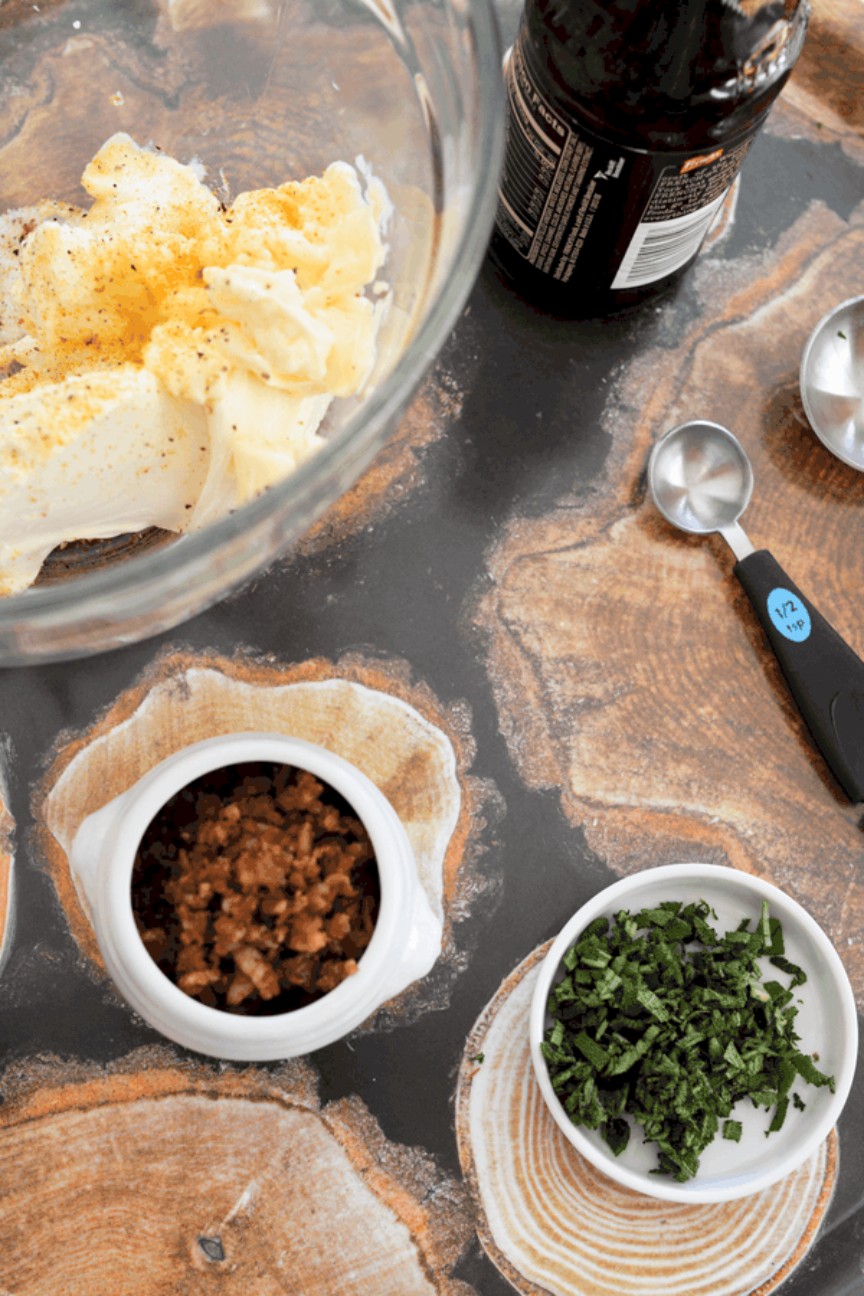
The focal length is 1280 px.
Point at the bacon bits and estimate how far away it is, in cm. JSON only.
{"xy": [257, 889], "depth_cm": 25.8}
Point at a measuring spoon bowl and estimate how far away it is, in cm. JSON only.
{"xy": [700, 477], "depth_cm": 28.4}
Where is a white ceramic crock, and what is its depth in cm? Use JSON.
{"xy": [219, 1027], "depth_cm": 24.5}
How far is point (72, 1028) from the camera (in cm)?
27.0
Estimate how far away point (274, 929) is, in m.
0.256
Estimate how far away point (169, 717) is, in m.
0.279
